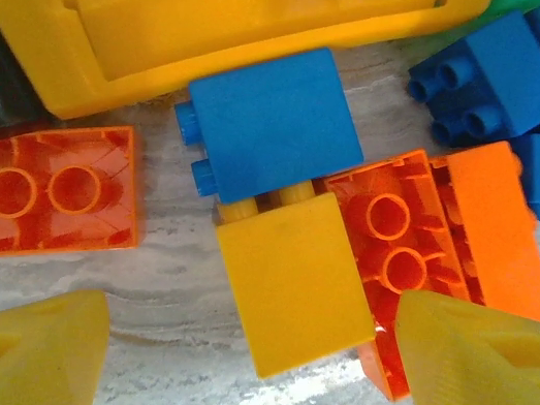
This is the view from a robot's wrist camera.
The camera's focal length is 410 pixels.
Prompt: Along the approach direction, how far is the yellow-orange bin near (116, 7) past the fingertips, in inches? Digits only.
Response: 0.8

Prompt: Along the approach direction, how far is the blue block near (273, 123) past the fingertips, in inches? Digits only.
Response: 1.1

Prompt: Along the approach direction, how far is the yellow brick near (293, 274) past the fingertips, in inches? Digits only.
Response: 0.4

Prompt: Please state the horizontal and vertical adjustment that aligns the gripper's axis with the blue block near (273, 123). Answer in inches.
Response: 0.2 right and 1.4 up

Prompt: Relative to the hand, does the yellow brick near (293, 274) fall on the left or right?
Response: right

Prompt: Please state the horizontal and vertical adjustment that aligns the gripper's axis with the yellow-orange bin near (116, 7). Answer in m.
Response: 0.029 left and 0.064 up

